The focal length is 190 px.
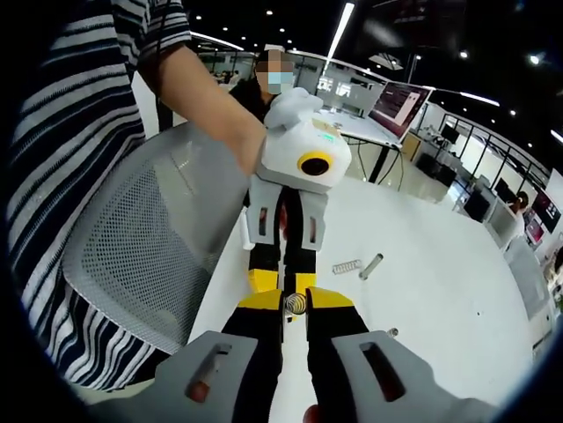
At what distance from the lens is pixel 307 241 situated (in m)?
0.169

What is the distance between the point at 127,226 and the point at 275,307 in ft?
0.595

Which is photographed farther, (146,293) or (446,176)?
(446,176)

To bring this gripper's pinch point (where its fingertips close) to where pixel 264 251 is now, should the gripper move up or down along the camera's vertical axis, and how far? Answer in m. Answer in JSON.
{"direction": "up", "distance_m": 0.027}

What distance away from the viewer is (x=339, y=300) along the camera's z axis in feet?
0.286

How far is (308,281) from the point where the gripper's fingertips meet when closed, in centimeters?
3.5

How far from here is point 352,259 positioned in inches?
12.16

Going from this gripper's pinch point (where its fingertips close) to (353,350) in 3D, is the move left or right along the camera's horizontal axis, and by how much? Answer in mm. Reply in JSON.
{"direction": "right", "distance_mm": 18}

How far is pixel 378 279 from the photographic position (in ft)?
0.922

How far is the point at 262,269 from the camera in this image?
0.146 m

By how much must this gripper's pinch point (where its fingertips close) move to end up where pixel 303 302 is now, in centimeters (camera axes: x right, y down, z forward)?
(0.7, 0.0, -1.3)

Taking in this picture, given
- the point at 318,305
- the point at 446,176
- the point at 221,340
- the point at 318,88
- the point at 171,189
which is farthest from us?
the point at 318,88

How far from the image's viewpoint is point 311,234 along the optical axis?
173 mm

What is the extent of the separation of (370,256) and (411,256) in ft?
0.388

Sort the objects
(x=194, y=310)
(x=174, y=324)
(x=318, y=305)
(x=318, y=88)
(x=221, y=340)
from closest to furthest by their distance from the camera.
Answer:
(x=221, y=340)
(x=318, y=305)
(x=174, y=324)
(x=194, y=310)
(x=318, y=88)

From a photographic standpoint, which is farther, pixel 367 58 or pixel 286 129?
pixel 367 58

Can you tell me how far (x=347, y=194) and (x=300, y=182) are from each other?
35.6 centimetres

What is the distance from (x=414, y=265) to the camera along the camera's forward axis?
318mm

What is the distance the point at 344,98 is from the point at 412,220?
16.396 ft

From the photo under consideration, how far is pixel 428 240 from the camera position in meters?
0.398

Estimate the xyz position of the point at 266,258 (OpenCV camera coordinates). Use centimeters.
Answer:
(-1.8, 4.0, 15.0)

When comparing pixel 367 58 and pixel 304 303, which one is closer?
pixel 304 303

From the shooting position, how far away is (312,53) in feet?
12.094

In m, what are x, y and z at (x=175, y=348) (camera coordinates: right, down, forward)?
(-0.128, 0.159, 0.140)

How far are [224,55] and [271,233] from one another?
5.569m

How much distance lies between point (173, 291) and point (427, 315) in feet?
1.338

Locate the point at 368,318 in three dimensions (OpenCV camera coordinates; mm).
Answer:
(117, 159, 220)
